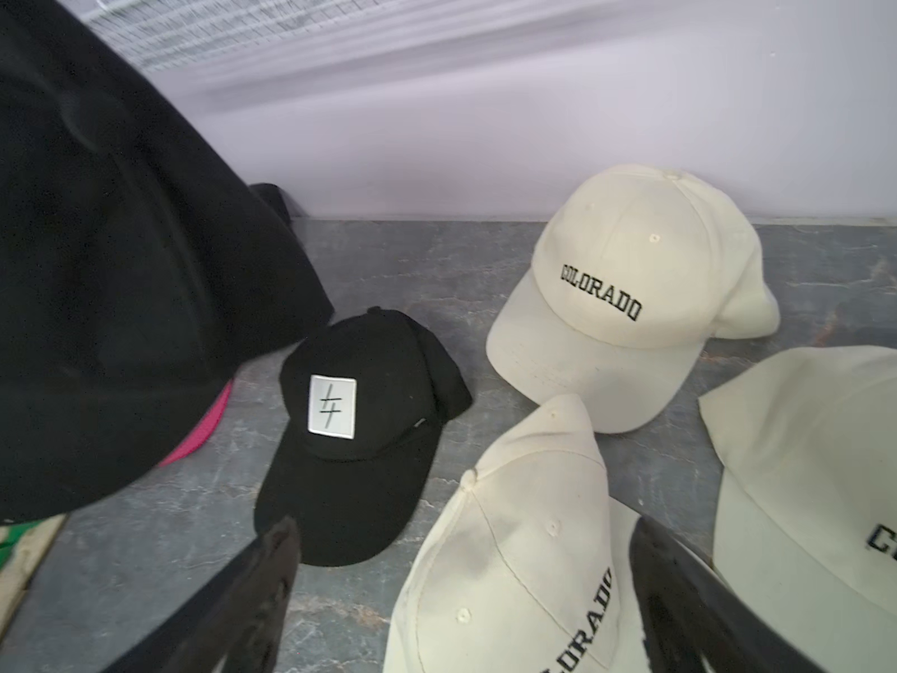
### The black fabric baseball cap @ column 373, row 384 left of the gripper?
yes

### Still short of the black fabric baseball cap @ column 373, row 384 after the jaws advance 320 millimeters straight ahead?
no

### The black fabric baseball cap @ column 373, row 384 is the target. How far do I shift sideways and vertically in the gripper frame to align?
left by 76 millimeters, then down by 96 millimeters

